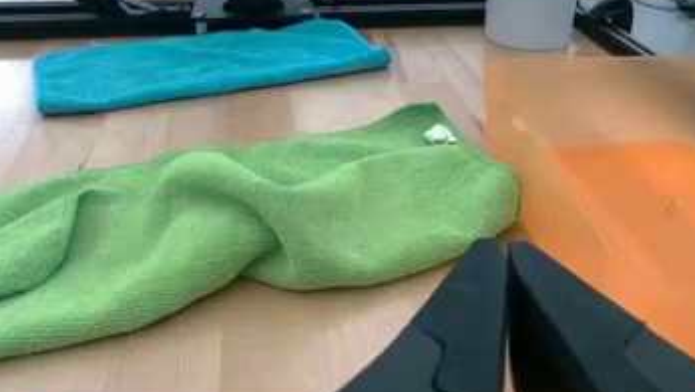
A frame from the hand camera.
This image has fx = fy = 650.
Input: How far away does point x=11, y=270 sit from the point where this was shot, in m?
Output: 0.334 meters.
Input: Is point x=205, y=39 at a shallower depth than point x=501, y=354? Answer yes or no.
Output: no
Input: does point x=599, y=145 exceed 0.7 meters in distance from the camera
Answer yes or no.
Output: no
